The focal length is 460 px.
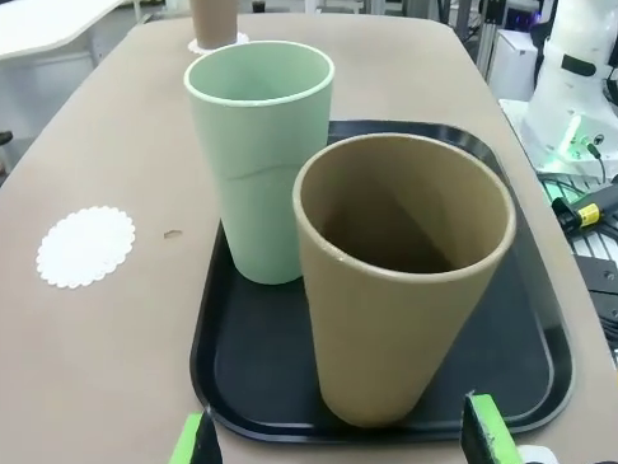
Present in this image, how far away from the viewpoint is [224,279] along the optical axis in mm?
343

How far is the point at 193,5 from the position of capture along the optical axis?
61.1 centimetres

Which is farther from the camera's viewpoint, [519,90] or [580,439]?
[519,90]

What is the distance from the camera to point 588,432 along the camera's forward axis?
0.249 meters

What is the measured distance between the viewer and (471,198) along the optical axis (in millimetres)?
196

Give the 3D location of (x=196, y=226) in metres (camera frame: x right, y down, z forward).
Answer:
(-0.098, -0.005, 0.393)

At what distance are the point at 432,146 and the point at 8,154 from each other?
4.851 feet

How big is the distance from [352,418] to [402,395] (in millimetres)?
49

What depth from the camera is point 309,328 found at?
1.039 ft

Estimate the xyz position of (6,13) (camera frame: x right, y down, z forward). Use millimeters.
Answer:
(-956, -697, 1113)

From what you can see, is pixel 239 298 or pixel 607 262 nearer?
pixel 239 298

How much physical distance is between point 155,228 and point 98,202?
8.0 centimetres

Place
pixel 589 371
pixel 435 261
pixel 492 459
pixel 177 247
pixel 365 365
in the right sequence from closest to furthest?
1. pixel 492 459
2. pixel 365 365
3. pixel 435 261
4. pixel 589 371
5. pixel 177 247

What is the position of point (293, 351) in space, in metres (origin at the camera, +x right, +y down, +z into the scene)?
(-0.011, 0.081, 0.304)

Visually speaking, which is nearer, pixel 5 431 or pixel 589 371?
pixel 5 431

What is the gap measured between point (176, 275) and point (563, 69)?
645 millimetres

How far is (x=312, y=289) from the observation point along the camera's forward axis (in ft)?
0.613

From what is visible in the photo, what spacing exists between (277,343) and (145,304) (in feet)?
0.356

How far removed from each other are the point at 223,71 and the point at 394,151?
0.140 meters

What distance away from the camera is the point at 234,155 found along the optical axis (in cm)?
25.2

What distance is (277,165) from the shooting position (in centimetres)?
25.8

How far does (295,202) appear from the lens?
172mm

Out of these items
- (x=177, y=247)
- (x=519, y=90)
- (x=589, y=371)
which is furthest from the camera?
(x=519, y=90)
